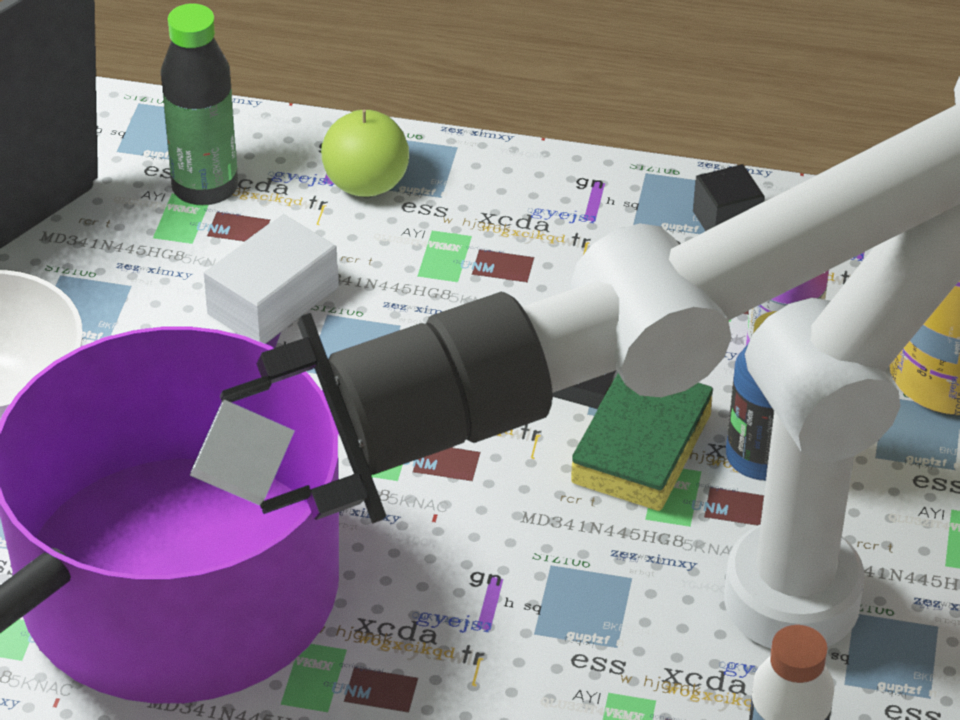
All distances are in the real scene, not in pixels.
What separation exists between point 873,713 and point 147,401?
478 mm

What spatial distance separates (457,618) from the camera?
5.365ft

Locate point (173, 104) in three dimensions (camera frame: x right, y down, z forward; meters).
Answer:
(-0.206, -0.172, 1.836)

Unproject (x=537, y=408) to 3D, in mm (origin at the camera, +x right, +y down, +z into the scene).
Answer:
(29, 25, 1386)

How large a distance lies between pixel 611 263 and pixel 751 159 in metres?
1.526

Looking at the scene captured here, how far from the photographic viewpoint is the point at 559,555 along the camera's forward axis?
5.483ft

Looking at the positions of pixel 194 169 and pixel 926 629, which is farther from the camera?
pixel 194 169

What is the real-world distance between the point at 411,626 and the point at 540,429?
181 millimetres

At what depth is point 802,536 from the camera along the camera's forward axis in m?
1.567

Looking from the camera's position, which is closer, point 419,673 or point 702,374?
point 702,374

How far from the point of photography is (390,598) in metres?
1.646

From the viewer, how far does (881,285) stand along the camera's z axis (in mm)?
1458

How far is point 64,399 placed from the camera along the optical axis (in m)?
1.645

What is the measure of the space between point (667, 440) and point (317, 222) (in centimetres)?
32.4

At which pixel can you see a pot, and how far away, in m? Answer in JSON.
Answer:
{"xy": [146, 514], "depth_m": 1.687}

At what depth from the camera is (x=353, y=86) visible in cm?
299.4

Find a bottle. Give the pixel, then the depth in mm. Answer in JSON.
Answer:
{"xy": [198, 110], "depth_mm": 1834}

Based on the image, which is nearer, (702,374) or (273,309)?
(702,374)

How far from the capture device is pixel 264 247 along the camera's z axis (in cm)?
180.5
